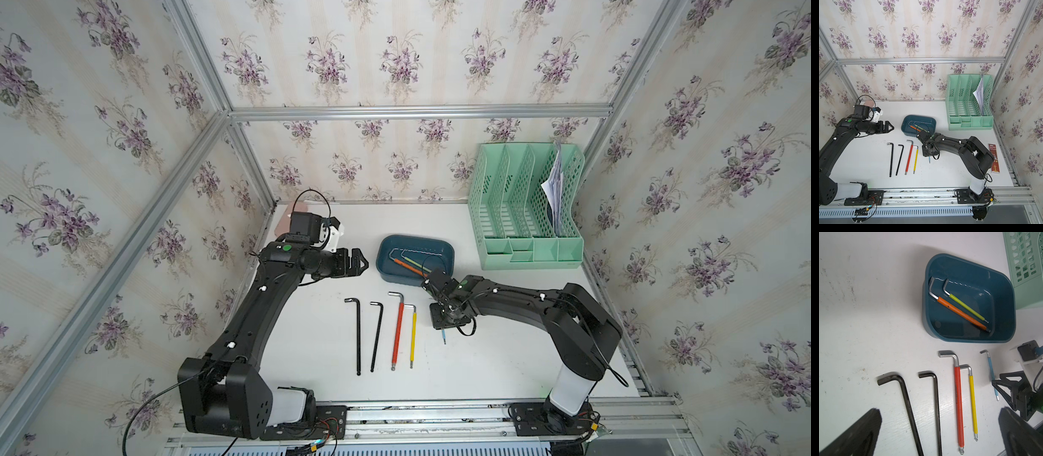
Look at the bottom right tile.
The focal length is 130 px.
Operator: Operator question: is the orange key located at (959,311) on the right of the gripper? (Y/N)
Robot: Y
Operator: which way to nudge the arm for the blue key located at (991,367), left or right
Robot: right
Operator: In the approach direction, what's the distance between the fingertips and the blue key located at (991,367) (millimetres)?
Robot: 231
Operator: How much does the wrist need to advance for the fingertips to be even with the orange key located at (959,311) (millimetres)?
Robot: 256
